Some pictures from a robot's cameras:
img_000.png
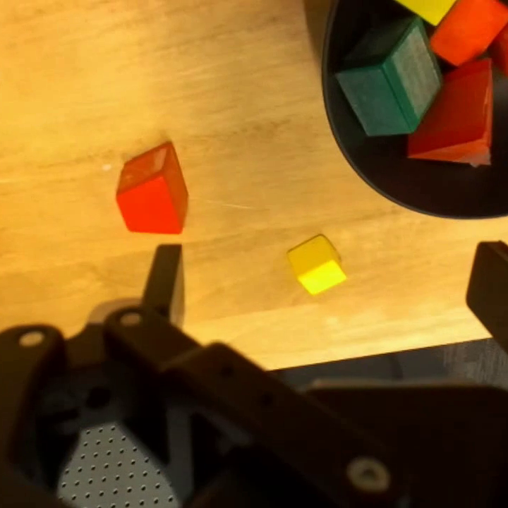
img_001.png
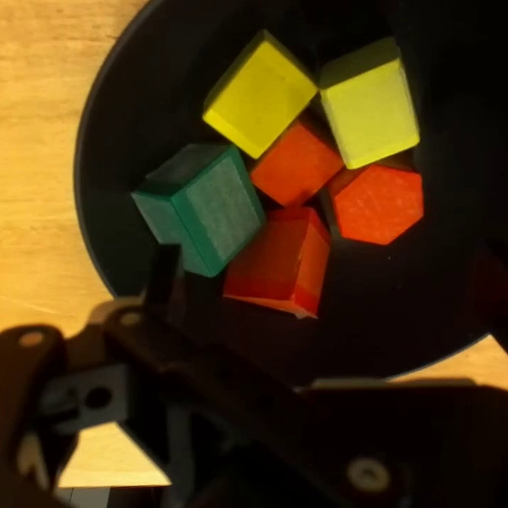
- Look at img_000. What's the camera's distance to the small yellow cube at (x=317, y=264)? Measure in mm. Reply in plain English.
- 326 mm from the camera.
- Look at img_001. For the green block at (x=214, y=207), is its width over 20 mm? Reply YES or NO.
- YES.
